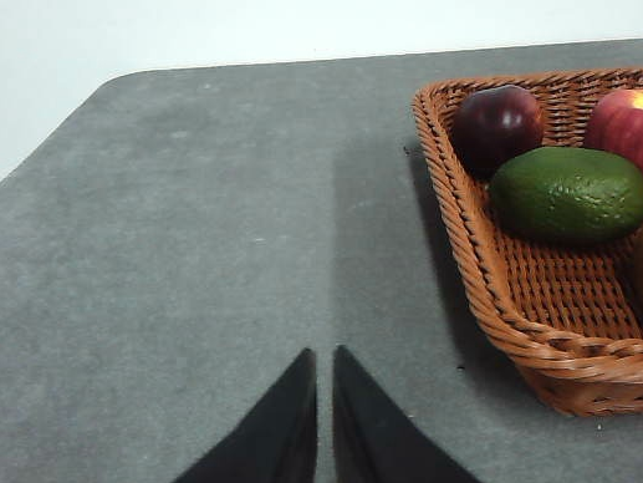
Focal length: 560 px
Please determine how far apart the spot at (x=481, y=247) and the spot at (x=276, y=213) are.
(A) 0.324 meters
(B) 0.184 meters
(B) 0.184 meters
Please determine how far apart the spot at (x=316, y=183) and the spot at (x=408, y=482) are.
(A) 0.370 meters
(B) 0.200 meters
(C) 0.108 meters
(A) 0.370 meters
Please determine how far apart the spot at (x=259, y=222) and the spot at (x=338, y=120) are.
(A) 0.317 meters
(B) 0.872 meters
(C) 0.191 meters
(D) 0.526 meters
(C) 0.191 meters
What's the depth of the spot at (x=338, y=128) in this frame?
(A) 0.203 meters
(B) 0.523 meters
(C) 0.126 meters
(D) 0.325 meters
(B) 0.523 meters
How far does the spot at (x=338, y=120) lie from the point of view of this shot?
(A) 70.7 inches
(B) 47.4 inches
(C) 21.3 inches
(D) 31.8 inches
(C) 21.3 inches
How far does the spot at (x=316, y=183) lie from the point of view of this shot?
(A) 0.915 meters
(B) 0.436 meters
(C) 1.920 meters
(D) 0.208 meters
(B) 0.436 meters
